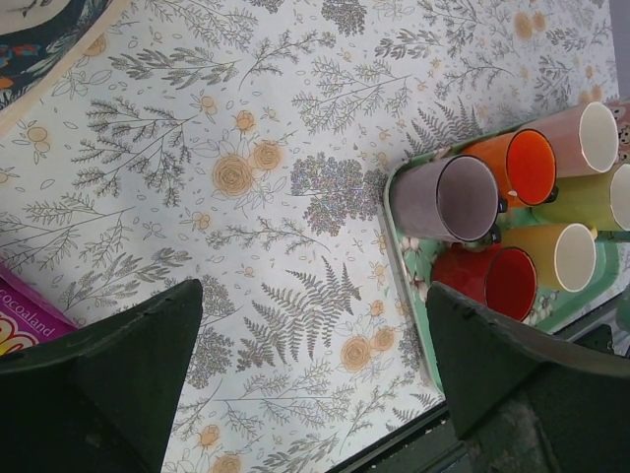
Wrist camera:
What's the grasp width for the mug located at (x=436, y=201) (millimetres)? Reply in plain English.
Side to side, the width of the mug located at (x=436, y=201) is about 82 mm.

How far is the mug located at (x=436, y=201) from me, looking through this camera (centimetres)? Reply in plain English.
The estimated depth of the mug located at (x=436, y=201) from the camera is 36.8 cm.

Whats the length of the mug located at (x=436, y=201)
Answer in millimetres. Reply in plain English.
The object referred to as the mug located at (x=436, y=201) is roughly 115 mm long.

